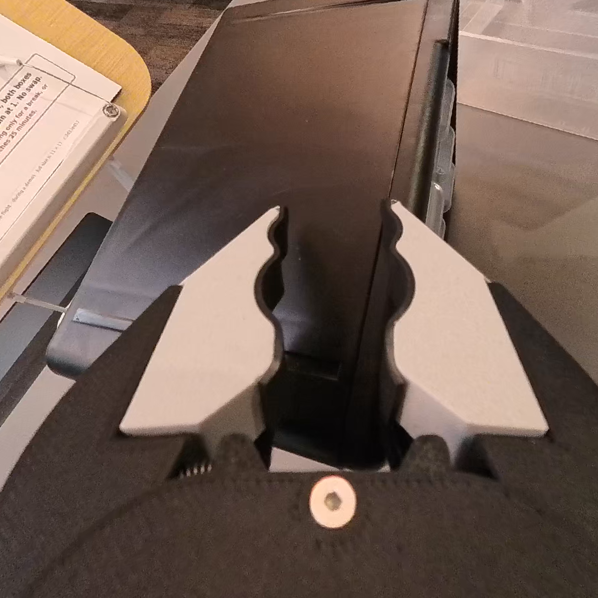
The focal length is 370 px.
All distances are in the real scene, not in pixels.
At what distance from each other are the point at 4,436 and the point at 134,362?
501 mm

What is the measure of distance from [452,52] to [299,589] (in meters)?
0.255

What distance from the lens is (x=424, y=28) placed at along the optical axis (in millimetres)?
171

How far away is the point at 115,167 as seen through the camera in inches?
14.98

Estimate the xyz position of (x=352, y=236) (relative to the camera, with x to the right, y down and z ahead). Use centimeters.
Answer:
(2.3, -2.7, 14.8)

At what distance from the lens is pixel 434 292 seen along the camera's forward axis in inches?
3.46

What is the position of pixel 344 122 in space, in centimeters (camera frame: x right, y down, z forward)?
(2.3, -8.7, 16.8)

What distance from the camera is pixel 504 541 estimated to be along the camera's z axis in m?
0.048

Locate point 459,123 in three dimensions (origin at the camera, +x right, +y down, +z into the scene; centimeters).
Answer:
(19.0, -20.7, 38.8)

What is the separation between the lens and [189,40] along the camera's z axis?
6.146 feet

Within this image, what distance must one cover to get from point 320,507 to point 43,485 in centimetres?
4.1

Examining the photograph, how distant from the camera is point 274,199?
0.169m

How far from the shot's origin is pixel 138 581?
0.050 meters

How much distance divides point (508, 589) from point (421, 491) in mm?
13

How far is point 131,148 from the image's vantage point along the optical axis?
1.898 feet

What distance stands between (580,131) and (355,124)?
31.9cm

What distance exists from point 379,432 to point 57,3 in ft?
1.412

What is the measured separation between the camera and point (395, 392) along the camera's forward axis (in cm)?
7.3
